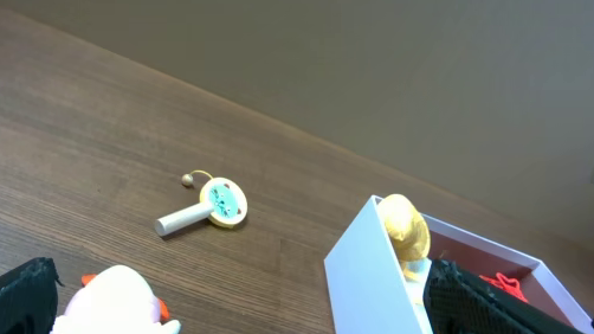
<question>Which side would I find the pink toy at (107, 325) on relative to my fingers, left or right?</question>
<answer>Left.</answer>
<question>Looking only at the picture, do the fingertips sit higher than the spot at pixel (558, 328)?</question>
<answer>Yes.</answer>
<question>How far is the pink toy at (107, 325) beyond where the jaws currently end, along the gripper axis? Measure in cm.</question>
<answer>7.1 centimetres.</answer>
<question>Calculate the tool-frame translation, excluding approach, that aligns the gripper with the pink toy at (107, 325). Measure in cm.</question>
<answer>Left: 7.4 centimetres, down: 10.8 centimetres.</answer>
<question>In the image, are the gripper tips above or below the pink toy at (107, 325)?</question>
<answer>Above.</answer>
